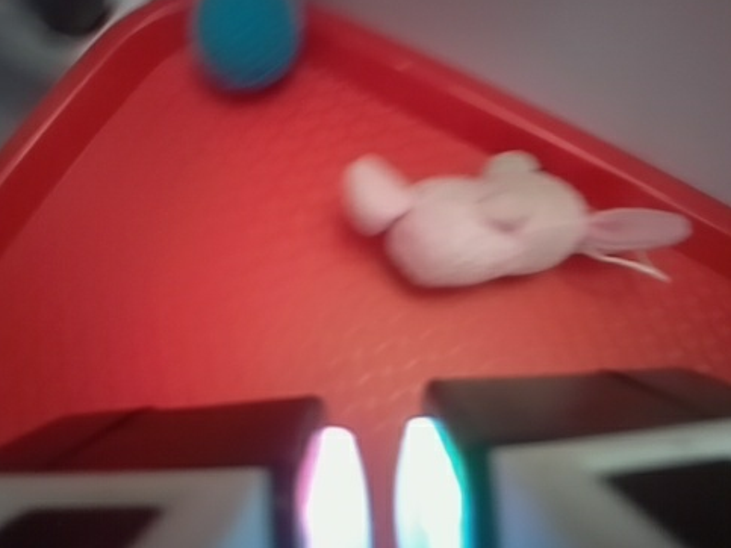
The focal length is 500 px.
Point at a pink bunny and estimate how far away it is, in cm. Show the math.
Position in the image: (512, 220)
Edges: (354, 223), (668, 213)
Span in the image = √((668 - 354)² + (223 - 213)²) = 314 px
True span ≈ 10.9 cm
Distance from the camera = focal length · true span / span in the image = 500 · 10.9 / 314 = 17.4 cm
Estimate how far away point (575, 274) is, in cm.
18.9
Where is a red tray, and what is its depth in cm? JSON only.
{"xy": [153, 250], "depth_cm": 17.8}
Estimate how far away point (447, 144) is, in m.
0.201
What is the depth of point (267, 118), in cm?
19.8
